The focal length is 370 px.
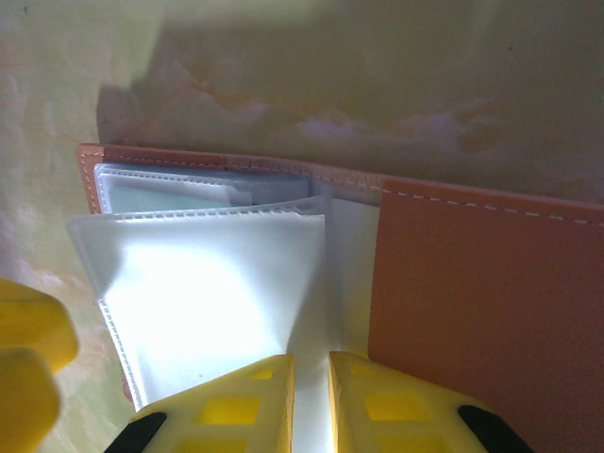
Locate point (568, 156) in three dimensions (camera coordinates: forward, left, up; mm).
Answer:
(63, -45, 12)

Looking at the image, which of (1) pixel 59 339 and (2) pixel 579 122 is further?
(1) pixel 59 339

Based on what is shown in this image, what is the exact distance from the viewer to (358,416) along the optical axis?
0.062 m

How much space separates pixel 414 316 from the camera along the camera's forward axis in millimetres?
77

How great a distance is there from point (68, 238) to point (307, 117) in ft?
0.393

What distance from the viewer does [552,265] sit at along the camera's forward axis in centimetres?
6.4

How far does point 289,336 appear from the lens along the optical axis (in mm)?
95

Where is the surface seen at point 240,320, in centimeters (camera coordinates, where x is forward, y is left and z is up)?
(9.6, 1.7, -2.4)

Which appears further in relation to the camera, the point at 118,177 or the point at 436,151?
the point at 118,177

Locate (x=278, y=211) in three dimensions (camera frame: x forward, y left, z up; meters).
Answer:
(0.083, 0.006, 0.003)

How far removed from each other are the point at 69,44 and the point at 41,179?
58mm

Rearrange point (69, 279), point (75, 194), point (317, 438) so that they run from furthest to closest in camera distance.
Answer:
point (69, 279), point (75, 194), point (317, 438)

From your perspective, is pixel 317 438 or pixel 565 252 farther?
pixel 317 438

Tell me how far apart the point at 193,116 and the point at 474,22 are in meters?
0.069

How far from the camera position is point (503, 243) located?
0.066m

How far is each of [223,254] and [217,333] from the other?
0.026m

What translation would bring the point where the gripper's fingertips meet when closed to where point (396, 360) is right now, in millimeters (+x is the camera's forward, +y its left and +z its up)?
(-11, -19, 6)

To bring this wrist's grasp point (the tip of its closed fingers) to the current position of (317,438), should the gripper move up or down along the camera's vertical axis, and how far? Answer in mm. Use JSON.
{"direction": "down", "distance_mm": 26}

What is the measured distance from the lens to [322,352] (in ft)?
0.318

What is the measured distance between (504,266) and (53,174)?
6.01 inches

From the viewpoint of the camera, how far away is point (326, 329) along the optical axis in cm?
9.5

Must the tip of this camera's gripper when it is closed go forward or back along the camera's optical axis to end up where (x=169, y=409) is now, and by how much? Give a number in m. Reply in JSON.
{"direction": "back", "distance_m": 0.028}

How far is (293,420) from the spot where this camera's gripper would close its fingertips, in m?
0.024

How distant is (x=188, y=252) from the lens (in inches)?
3.62

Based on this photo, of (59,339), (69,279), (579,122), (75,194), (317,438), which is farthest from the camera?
(69,279)

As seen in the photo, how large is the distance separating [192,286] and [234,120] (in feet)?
0.145

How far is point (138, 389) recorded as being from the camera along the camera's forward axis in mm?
123
